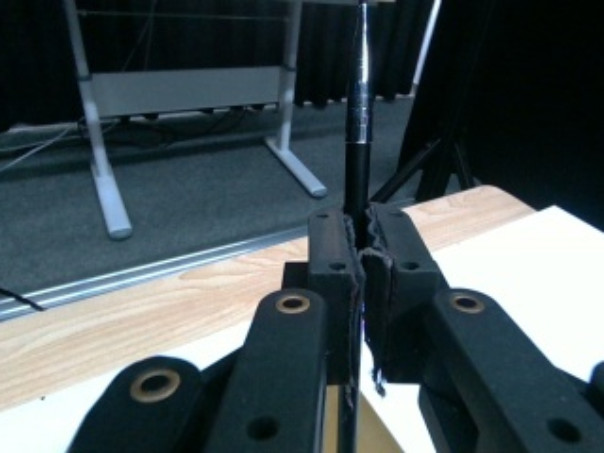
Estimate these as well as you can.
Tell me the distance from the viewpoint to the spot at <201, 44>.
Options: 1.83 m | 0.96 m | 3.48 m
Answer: 1.83 m
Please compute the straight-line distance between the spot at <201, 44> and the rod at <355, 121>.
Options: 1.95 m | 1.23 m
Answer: 1.95 m
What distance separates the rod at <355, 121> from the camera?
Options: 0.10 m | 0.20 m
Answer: 0.10 m
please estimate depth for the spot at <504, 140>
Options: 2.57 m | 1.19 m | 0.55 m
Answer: 1.19 m
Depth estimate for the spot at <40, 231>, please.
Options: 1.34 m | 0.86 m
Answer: 1.34 m
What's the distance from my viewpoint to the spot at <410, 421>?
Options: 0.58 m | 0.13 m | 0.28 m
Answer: 0.28 m
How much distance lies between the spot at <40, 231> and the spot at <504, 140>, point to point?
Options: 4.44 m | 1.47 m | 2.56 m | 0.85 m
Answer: 1.47 m
